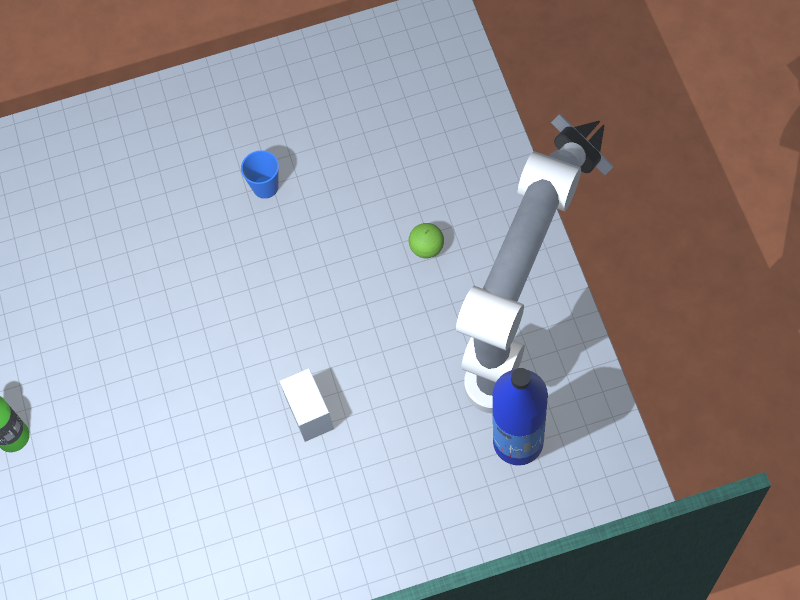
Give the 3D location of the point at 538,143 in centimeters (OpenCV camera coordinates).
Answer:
(33.9, -38.3, 367.8)

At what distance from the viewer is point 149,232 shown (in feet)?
9.239

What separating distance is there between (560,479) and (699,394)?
91.4 cm

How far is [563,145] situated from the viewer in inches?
102.68

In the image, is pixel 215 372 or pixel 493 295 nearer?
pixel 493 295

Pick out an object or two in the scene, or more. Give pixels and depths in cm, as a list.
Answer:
- bottle [519, 416]: 237.2 cm

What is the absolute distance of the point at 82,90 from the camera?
3.818 meters

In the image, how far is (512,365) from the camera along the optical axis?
247.4 cm

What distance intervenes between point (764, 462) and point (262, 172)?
131.3 centimetres

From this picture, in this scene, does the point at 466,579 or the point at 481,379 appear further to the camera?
the point at 481,379

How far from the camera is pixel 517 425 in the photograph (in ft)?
7.874

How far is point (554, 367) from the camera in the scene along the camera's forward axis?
2659mm

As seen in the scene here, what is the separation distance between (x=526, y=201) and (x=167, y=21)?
5.710 ft

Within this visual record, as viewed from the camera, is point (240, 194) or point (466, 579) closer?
point (466, 579)

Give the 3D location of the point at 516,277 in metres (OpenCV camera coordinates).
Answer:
(0.183, -0.035, 2.360)

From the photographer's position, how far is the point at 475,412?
2.633m

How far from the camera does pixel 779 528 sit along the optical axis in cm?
325.6

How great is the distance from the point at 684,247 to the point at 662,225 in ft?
0.249
